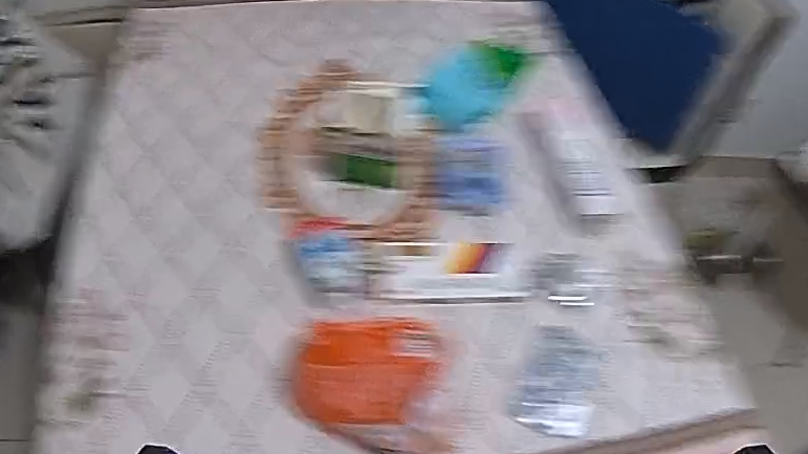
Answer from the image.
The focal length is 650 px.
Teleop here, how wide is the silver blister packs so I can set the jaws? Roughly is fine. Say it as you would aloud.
Three inches.
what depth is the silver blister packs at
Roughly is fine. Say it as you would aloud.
Twenty-three inches.
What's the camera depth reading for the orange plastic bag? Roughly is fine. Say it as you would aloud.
Twenty inches.
